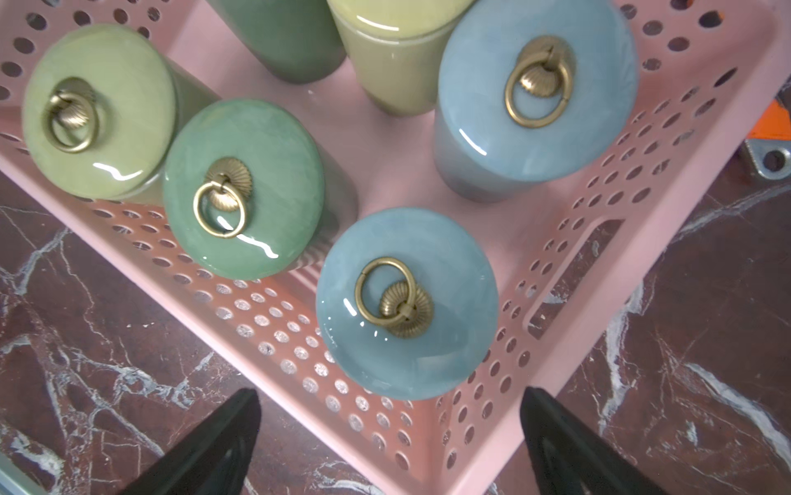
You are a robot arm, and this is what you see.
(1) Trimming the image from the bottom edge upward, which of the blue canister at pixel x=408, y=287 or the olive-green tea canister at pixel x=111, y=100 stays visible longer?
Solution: the olive-green tea canister
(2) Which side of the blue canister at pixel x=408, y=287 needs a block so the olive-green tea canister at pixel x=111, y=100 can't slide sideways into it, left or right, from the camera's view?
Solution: left
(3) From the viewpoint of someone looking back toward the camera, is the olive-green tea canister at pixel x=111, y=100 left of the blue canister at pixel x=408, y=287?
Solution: no
